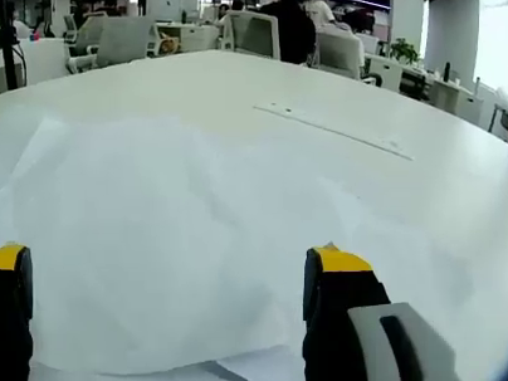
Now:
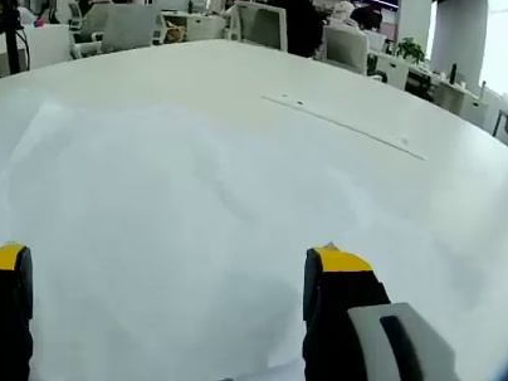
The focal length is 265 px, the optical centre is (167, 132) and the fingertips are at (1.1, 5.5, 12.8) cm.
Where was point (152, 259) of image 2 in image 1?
[144, 261]
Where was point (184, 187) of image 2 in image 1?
[175, 196]
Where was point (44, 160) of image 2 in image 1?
[43, 173]
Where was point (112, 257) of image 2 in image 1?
[106, 260]
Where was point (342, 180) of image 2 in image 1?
[329, 186]
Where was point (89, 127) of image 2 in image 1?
[87, 140]
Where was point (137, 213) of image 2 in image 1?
[131, 220]
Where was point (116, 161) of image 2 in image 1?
[111, 173]
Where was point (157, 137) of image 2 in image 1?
[150, 149]
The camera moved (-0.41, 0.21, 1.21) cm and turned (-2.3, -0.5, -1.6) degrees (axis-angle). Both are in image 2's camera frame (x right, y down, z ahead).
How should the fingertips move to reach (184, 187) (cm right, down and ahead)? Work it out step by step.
Same point in image 1: (175, 196)
Lens distortion: small
Corrected for the turn = (175, 196) rotated by (2.3, 0.5, 1.6) degrees = (176, 185)
Parallax in x = 176 - 184 = -8 px, too small to triangulate
Estimated depth ~ 20.4 cm
Right of the camera = (x - centre x) * depth / focal length = (184 - 167) * 20.4 / 265 = 1.3 cm
Down from the camera = (y - centre y) * depth / focal length = (187 - 132) * 20.4 / 265 = 4.2 cm
From the fingertips = (right, down, depth) - fingertips = (1.3, 4.2, 20.4) - (1.1, 5.5, 12.8) = (0.2, -1.3, 7.6) cm
Between the fingers? no
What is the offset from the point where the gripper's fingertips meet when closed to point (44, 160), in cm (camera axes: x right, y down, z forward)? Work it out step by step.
Same point in image 1: (43, 173)
Lens distortion: too large to triangulate
Estimated depth ~ 22.8 cm
Right of the camera ~ -11.5 cm
Down from the camera ~ 2.6 cm
From the fingertips = (right, down, depth) - fingertips = (-11.5, 2.6, 22.8) - (1.1, 5.5, 12.8) = (-12.6, -2.9, 10.0) cm
Between the fingers? no
